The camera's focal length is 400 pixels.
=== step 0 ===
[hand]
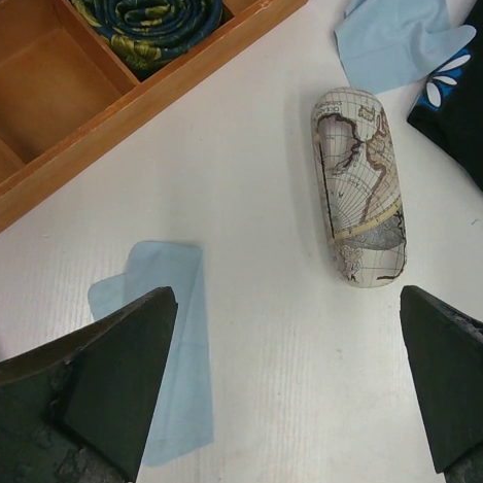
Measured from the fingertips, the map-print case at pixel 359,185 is 168 millimeters away.
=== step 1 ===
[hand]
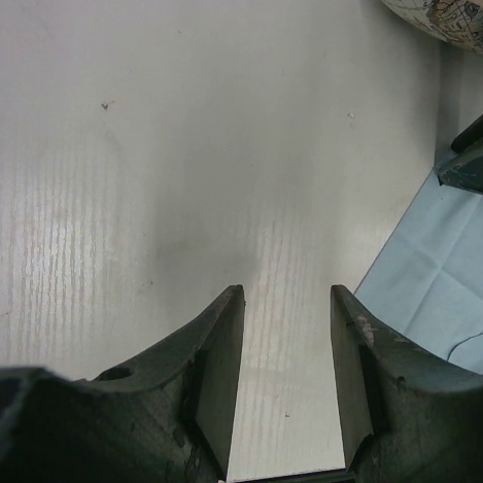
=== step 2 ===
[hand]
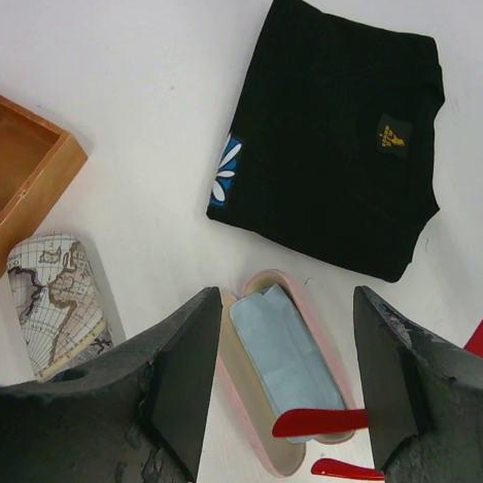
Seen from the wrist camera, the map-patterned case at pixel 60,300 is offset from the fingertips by 183 millimeters to the left.
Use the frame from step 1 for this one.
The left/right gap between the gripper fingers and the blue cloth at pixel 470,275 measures 110 millimeters to the right.
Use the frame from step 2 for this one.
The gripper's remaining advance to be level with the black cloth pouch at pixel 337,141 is 263 millimeters.
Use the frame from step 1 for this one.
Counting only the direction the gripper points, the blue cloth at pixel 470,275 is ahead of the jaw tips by 57 millimeters.
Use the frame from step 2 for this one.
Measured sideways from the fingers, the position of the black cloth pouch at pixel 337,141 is 52 millimeters to the right.
